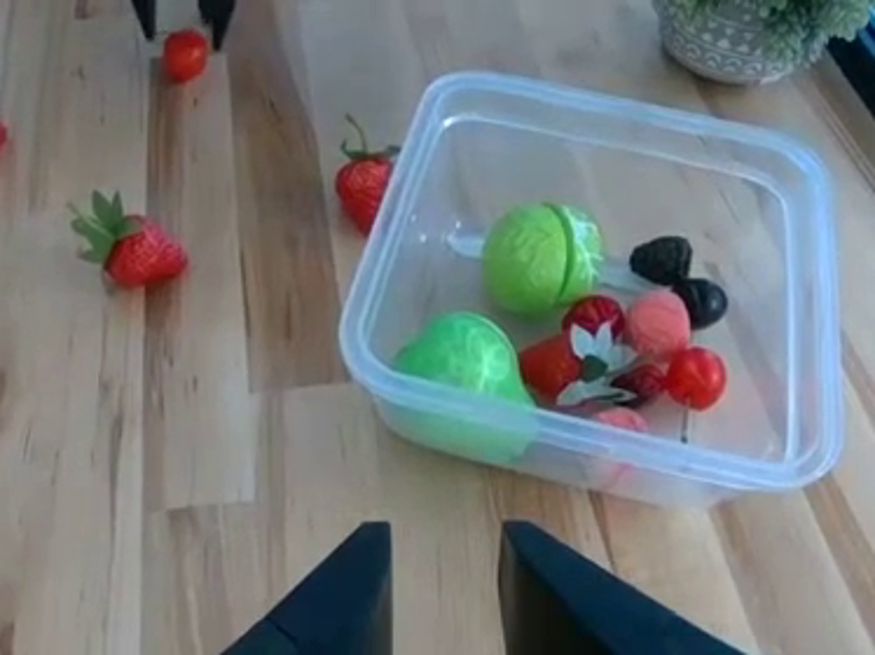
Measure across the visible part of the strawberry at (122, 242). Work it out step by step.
True span ≈ 2.8 cm
Edges: (102, 263), (147, 219)
Apparent span = sqrt((147 - 102)^2 + (263 - 219)^2) = 63 px
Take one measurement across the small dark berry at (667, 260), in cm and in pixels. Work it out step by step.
True span ≈ 2.6 cm
Edges: (630, 260), (691, 260)
Apparent span = 691 - 630 = 61 px
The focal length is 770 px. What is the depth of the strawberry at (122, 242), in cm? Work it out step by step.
Distance from the camera = focal length * true span / apparent span = 770 * 2.8 / 63 = 34.2 cm
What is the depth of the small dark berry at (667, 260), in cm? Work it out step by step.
Distance from the camera = focal length * true span / apparent span = 770 * 2.6 / 61 = 32.8 cm
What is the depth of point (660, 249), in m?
0.337
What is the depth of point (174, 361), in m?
0.318
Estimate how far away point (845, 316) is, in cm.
35.6
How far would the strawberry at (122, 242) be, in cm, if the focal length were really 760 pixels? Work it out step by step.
Distance from the camera = focal length * true span / apparent span = 760 * 2.8 / 63 = 33.8 cm
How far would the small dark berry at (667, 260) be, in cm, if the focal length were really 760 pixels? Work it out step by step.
Distance from the camera = focal length * true span / apparent span = 760 * 2.6 / 61 = 32.4 cm
